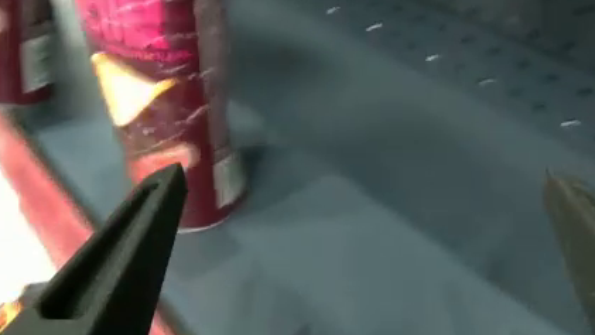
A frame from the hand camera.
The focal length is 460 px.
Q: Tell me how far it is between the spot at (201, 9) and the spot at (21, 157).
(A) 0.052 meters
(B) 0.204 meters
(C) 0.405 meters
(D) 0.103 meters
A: B
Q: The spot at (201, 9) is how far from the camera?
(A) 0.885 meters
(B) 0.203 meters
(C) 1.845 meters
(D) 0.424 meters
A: B
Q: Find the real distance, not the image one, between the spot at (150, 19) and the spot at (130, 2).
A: 0.009 meters
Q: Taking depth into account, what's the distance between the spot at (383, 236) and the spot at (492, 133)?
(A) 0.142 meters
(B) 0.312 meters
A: A
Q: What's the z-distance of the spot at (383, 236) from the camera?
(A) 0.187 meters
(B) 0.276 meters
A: B
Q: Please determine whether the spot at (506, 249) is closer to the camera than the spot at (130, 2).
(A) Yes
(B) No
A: B
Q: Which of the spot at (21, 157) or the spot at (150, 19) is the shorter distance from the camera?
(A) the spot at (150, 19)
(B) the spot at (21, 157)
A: A
